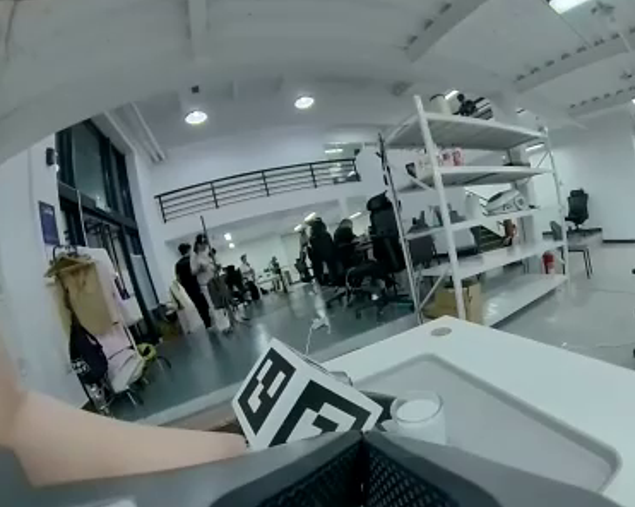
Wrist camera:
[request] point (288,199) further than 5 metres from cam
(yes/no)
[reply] Yes
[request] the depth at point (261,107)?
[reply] 6.00 metres
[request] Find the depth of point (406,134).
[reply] 1.83 metres
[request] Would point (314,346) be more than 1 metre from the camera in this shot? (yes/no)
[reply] Yes
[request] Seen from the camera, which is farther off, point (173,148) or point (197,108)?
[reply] Point (173,148)
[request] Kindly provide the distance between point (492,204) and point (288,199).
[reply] 5.38 metres
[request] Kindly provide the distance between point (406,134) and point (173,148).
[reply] 6.63 metres
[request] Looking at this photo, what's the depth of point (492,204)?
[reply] 2.04 metres
